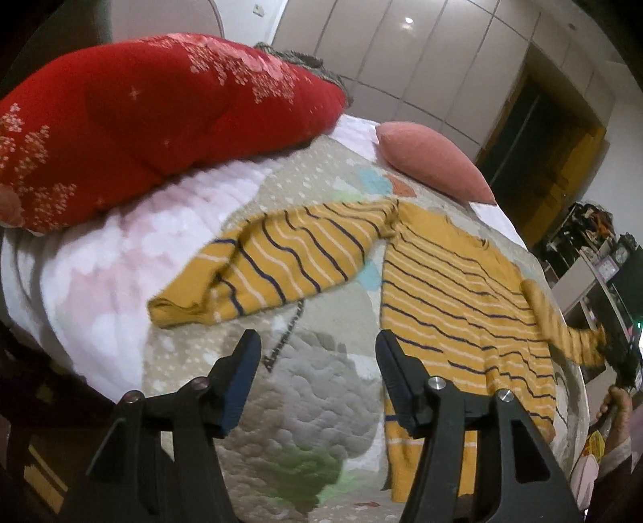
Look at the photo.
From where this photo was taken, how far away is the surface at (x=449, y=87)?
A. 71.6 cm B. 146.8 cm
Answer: B
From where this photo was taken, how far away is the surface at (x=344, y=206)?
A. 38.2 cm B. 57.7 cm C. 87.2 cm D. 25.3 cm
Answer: A
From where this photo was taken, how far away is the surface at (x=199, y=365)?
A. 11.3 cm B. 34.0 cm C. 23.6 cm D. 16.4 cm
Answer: D
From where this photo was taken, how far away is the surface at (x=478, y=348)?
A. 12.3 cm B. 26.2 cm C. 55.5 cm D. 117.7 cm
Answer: B
